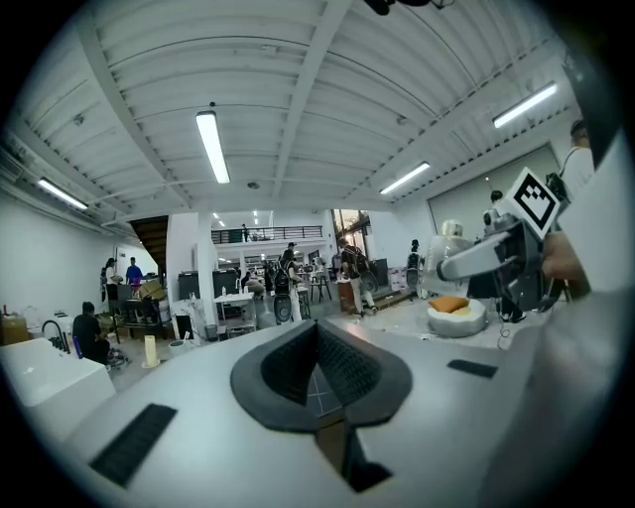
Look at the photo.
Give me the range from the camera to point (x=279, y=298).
233.9 cm
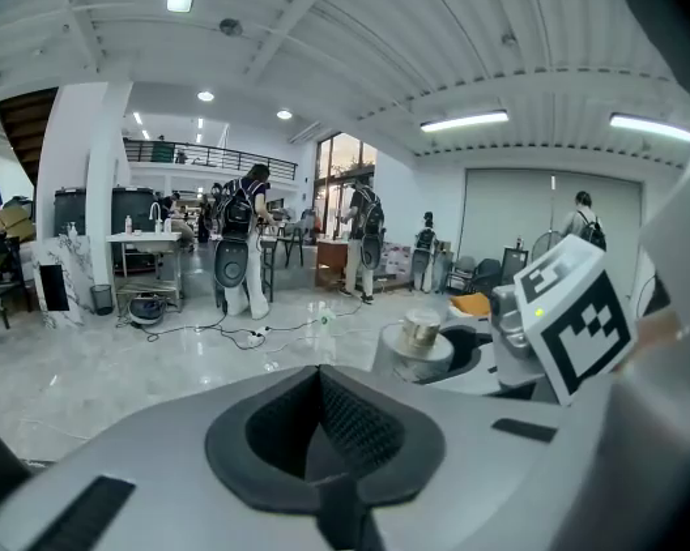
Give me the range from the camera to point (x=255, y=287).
174.8 cm
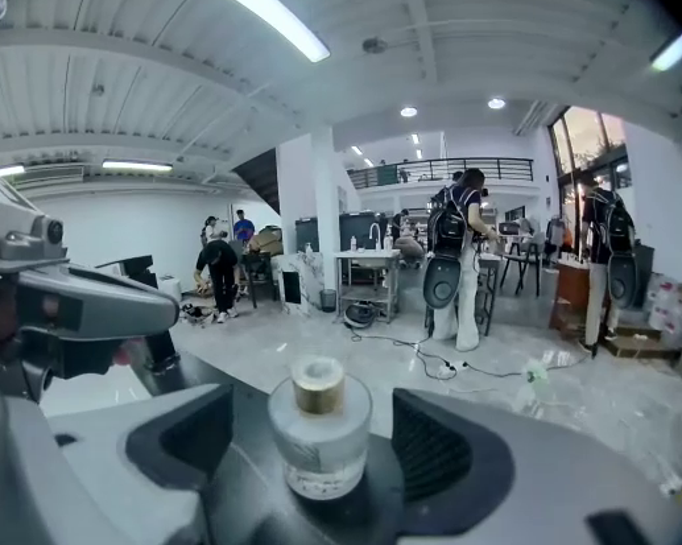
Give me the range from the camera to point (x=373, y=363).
146.7 cm
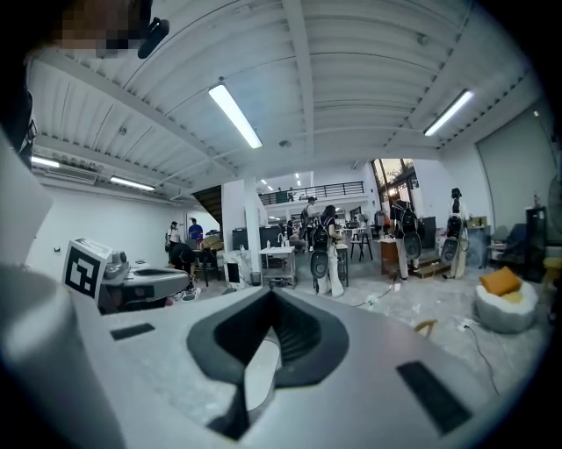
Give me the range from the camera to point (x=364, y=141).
217.1 cm
